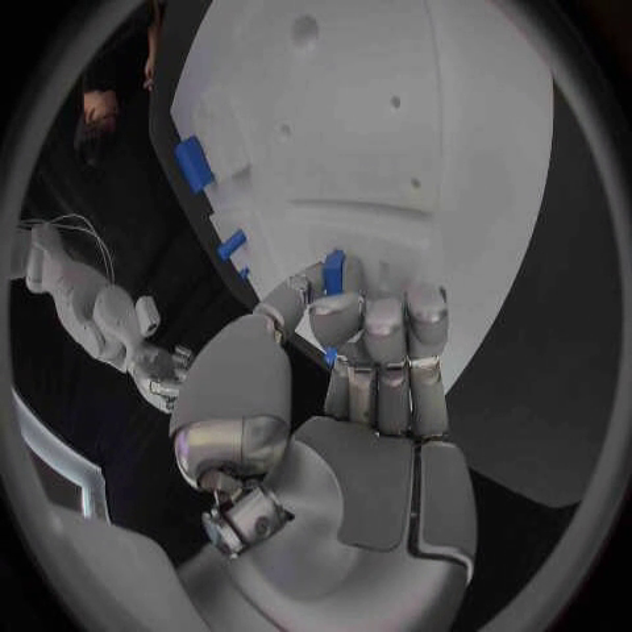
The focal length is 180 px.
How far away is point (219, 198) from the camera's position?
203 mm

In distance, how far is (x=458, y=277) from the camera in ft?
0.287

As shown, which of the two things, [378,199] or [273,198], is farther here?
[273,198]

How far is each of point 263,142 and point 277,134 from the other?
1.8cm

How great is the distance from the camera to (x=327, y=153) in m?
0.086

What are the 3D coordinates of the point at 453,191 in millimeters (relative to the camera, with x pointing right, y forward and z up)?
(64, 65, 49)

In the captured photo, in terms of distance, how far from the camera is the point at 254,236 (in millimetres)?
196

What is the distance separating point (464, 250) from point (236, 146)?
0.179m

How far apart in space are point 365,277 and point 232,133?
150 millimetres

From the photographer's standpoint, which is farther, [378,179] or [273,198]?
[273,198]

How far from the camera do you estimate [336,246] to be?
12.9 cm

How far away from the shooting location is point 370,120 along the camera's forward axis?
6.2 centimetres

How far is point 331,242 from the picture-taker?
0.129m

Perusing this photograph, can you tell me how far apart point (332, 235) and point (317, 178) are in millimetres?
34

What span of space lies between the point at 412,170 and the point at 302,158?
0.068 m

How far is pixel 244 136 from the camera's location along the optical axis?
0.372 feet

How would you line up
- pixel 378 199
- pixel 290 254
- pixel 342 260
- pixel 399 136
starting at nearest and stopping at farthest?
1. pixel 399 136
2. pixel 378 199
3. pixel 342 260
4. pixel 290 254

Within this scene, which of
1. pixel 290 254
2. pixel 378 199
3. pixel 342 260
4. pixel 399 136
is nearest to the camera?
pixel 399 136

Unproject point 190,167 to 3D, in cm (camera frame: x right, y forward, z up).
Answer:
(-15.4, 15.1, 14.4)

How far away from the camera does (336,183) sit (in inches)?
3.76

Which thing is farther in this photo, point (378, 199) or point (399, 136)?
point (378, 199)

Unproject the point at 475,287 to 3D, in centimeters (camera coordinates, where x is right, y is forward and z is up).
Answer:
(9.2, 8.3, 1.5)

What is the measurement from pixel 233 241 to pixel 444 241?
8.13 inches
